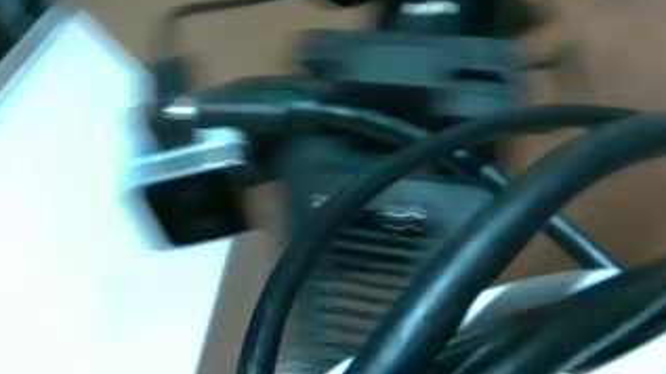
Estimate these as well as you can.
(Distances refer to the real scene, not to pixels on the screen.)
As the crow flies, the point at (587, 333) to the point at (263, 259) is 32 inches.
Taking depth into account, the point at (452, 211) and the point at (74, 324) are 23 inches apart.
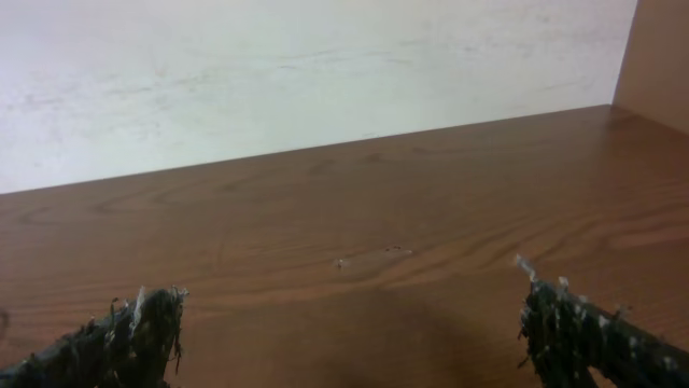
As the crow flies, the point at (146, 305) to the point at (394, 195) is 16 inches.
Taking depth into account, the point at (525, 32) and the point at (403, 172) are 13 inches apart.
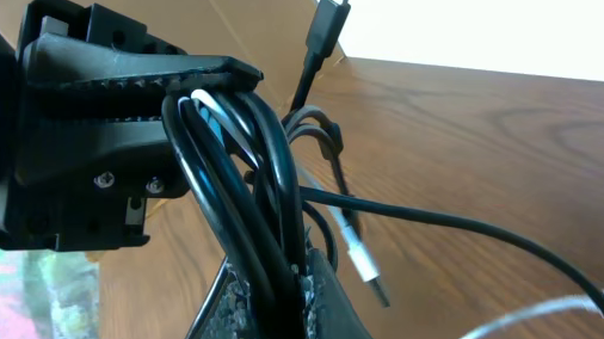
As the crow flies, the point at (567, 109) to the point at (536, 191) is 6 inches.
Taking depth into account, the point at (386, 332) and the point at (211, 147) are 16 inches apart.
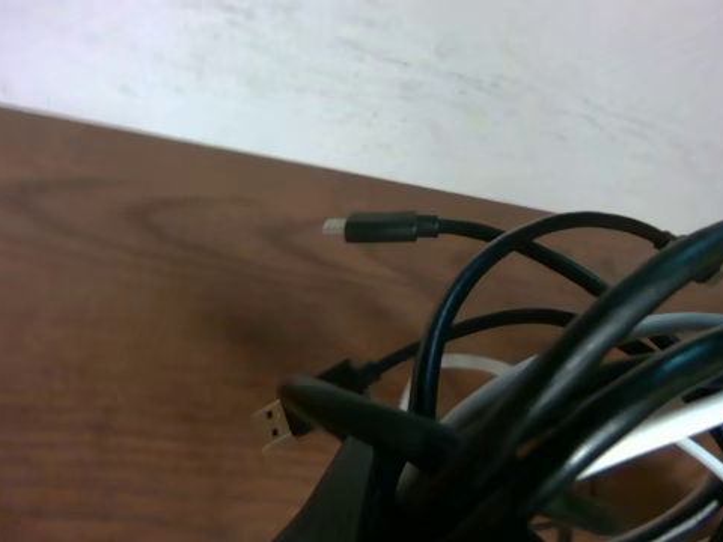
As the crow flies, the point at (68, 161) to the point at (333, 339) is 11 inches.
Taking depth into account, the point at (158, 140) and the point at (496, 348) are 15 inches apart.
